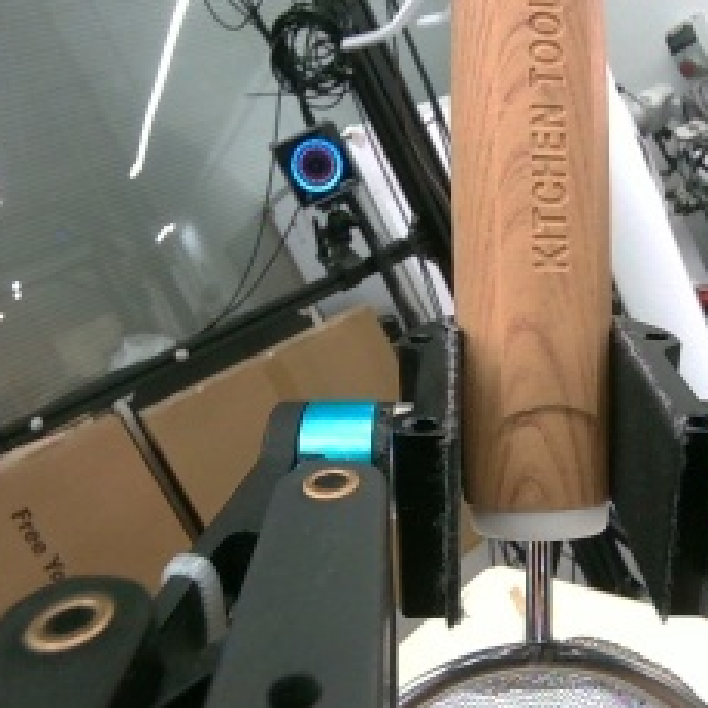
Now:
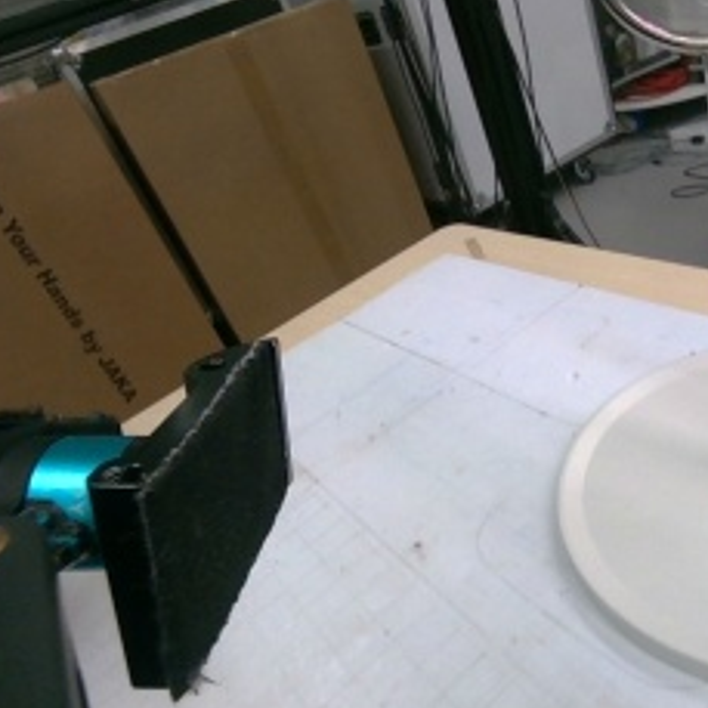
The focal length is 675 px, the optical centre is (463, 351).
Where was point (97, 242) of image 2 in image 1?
[136, 567]
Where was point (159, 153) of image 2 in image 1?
[200, 470]
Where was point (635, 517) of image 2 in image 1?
out of view
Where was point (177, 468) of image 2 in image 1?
on the gripper
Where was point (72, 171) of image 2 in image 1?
[117, 499]
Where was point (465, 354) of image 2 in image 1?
out of view
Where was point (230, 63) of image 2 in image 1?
[267, 379]
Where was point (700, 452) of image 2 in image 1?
out of view
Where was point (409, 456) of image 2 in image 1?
out of view
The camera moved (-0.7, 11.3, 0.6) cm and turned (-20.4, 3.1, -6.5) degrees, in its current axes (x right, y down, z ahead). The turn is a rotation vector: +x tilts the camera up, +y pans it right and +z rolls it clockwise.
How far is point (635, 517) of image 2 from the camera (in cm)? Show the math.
In image 1: out of view, so can't triangulate
Depth by eye ≈ 31.6 cm
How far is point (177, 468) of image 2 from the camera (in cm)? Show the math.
In image 1: it moves with the camera, so can't triangulate
Depth by eye ≈ 7.0 cm
